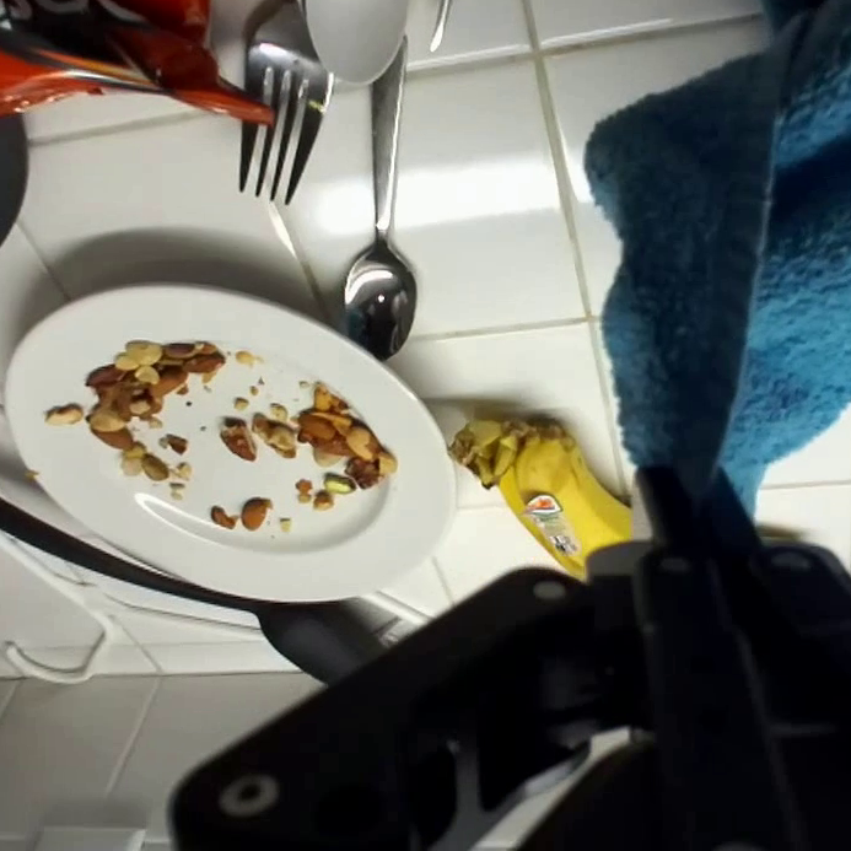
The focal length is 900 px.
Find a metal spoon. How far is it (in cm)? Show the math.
Position in the image: (382, 284)
Edges: (379, 79), (379, 357)
Apparent size = 357 − 79 = 278 px
Actual size ≈ 11.1 cm
Distance from the camera = focal length × actual size ÷ apparent size = 900 × 11.1 ÷ 278 = 35.9 cm
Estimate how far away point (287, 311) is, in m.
0.36
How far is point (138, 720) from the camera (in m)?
0.58
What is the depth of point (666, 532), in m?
0.14
